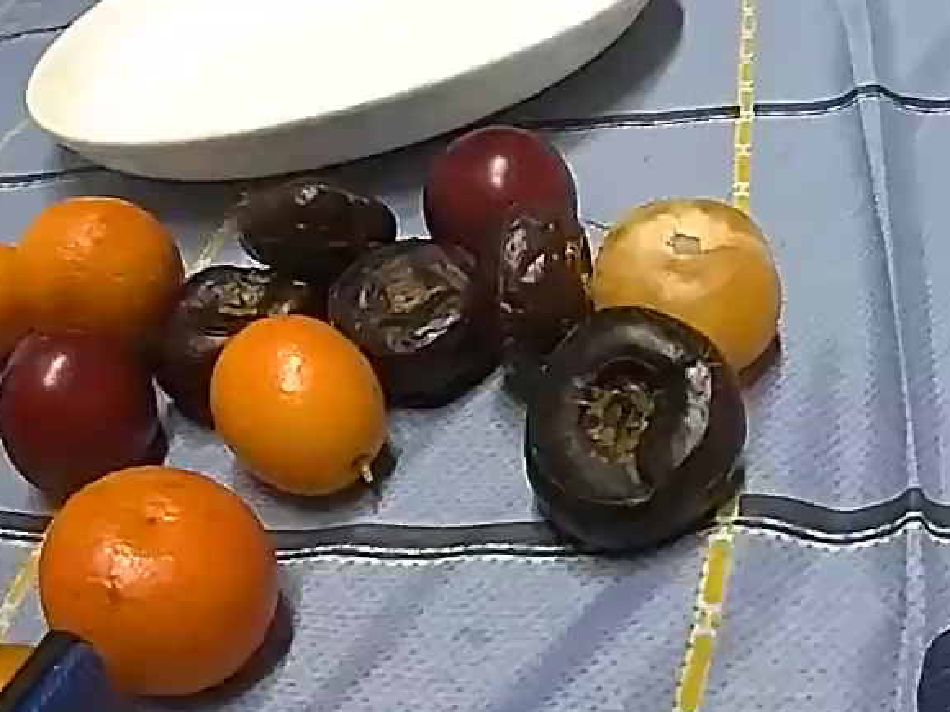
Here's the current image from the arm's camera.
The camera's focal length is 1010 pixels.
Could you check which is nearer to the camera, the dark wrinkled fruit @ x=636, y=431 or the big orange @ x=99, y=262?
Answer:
the dark wrinkled fruit
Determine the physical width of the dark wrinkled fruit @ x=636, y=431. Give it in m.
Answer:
roughly 0.042m
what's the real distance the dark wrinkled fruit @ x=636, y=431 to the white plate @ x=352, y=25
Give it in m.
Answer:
roughly 0.282m
